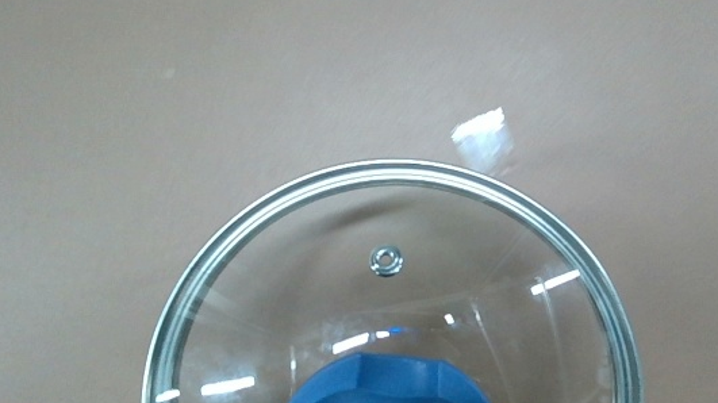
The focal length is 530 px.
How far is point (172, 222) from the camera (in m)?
0.262
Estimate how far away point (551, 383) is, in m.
0.257
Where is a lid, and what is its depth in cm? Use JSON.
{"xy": [417, 258], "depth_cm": 25.3}
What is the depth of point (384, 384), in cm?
13.3
